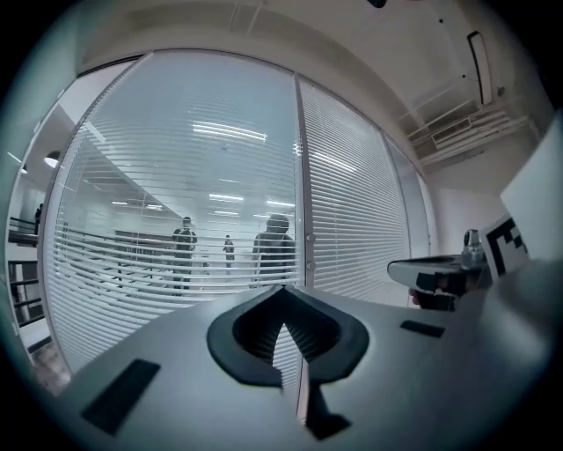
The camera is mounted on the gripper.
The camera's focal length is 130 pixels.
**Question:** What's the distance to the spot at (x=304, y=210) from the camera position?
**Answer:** approx. 17.4 in

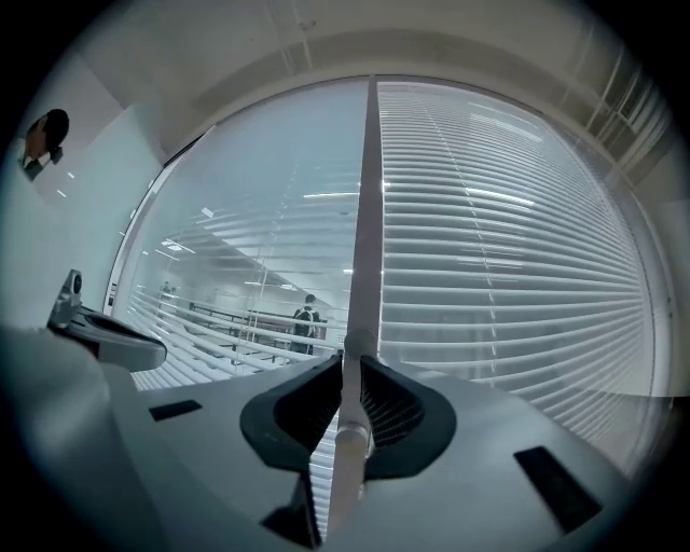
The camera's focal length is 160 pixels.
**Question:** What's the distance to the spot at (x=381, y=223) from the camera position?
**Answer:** approx. 7.8 in

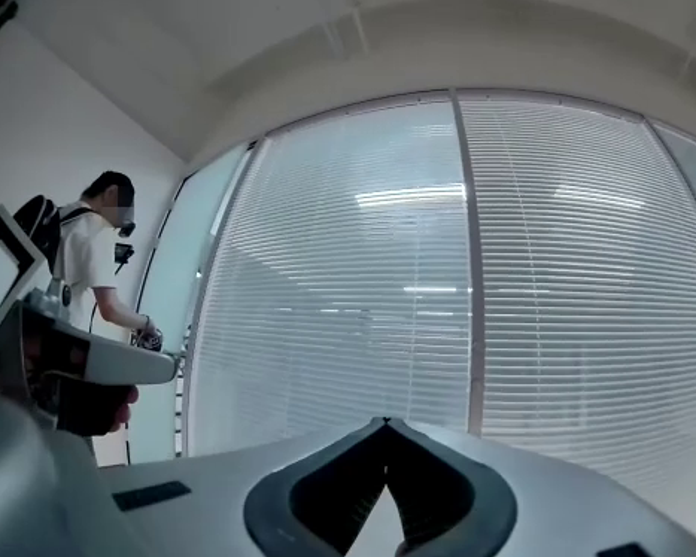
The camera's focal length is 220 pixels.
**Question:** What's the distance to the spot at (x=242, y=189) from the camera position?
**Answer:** approx. 46.1 in

